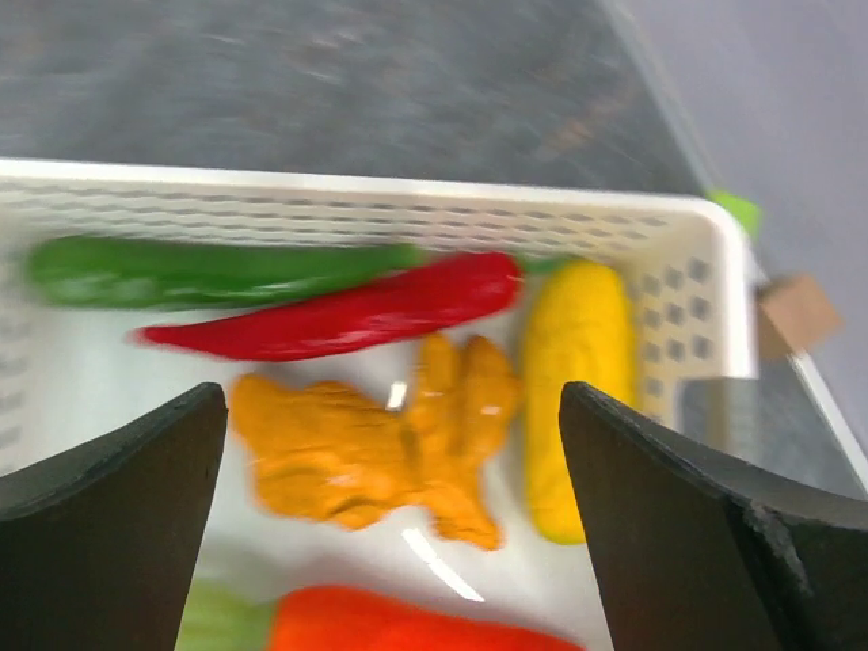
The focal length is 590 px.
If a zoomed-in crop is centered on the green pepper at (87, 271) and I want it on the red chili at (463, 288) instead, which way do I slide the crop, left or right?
Right

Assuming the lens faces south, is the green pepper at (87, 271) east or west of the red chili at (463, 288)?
East

